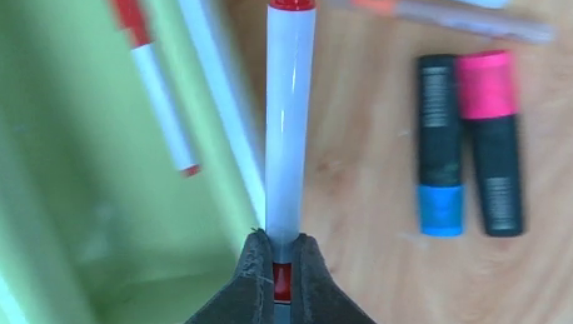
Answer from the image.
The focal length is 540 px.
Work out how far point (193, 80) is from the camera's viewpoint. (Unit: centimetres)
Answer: 21.3 cm
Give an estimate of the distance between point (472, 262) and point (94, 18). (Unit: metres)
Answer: 0.260 m
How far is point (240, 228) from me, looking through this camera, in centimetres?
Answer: 22.8 cm
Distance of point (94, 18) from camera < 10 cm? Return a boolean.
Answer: False
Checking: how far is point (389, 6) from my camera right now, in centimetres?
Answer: 29.9 cm
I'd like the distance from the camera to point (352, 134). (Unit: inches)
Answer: 13.2 in
